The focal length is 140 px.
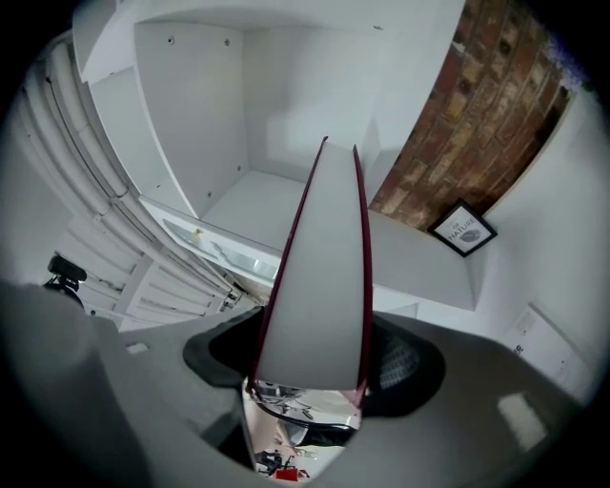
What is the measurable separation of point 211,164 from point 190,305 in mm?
2764

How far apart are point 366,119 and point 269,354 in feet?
1.269

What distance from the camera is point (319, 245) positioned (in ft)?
0.304

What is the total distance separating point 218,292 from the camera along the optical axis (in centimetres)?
209.9

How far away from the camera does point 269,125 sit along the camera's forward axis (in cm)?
30.1

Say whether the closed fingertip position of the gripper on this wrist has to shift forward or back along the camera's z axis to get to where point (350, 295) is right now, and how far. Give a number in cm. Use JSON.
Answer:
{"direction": "back", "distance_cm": 2.7}

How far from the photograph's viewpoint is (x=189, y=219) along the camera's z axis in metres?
0.293

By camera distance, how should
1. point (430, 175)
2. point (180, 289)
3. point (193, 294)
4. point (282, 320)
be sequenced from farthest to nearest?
point (193, 294) > point (180, 289) > point (430, 175) > point (282, 320)

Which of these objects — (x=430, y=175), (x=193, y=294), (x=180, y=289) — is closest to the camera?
(x=430, y=175)

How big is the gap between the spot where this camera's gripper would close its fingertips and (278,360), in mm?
47

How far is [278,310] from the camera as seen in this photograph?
73 millimetres

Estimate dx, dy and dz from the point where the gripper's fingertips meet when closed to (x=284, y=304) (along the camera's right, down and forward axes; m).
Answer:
(-0.007, -0.017, -0.032)

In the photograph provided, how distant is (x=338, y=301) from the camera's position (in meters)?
0.078

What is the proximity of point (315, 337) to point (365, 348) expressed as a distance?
0.098 ft

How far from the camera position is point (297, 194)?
0.382 m

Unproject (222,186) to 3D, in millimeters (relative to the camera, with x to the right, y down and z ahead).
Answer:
(-229, -141, 335)

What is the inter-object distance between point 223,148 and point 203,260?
170.9 cm

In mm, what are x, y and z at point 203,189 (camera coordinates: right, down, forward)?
(-243, -116, 278)

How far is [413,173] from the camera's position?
34.6 cm

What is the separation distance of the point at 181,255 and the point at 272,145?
60.24 inches

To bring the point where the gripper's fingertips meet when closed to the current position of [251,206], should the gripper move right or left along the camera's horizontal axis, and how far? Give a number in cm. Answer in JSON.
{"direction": "left", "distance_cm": 13.7}

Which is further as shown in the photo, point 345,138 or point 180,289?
point 180,289

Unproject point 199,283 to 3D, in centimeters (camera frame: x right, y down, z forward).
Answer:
(-141.4, 57.1, 155.7)

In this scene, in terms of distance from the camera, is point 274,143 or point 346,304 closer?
point 346,304

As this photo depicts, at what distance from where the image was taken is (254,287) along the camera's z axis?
2560 mm

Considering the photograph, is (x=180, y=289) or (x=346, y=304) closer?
(x=346, y=304)

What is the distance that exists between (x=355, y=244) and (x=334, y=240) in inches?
0.60
